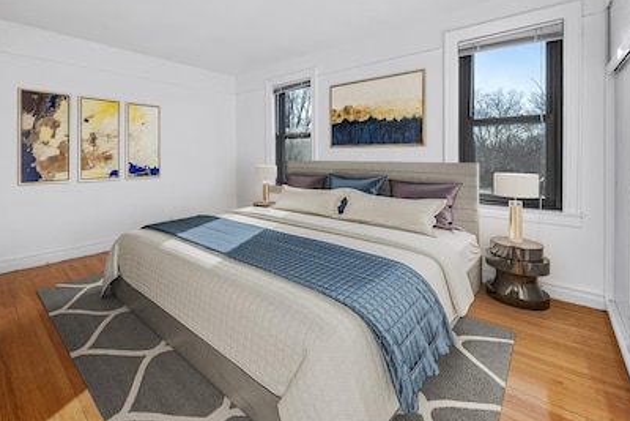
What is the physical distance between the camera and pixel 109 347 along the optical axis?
218 centimetres

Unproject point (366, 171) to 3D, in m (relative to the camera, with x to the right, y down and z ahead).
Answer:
(0.54, -0.49, 3.83)

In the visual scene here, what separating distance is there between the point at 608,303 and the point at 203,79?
16.7 feet

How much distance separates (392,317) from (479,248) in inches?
74.8

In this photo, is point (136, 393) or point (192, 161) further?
point (192, 161)

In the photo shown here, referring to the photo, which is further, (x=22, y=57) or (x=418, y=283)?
(x=22, y=57)

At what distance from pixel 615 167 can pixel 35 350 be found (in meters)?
4.11

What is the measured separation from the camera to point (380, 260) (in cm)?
206

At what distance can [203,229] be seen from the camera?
107 inches

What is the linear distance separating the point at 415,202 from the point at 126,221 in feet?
11.6

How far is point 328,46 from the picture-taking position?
13.1ft

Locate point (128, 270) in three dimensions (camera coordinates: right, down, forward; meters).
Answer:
(-1.43, 0.42, 2.53)

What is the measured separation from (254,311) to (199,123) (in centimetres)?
397

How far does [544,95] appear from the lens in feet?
9.59

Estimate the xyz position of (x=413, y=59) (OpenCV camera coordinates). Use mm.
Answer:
(988, -1596, 3397)

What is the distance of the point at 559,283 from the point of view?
3.06 m

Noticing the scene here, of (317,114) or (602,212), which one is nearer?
(602,212)

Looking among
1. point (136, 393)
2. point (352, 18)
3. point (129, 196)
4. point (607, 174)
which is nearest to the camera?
point (136, 393)

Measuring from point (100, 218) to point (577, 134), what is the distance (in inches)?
192

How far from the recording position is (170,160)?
4595 millimetres

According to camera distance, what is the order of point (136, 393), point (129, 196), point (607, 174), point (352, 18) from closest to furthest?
point (136, 393)
point (607, 174)
point (352, 18)
point (129, 196)

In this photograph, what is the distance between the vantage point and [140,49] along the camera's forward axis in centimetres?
384

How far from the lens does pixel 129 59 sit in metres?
3.90
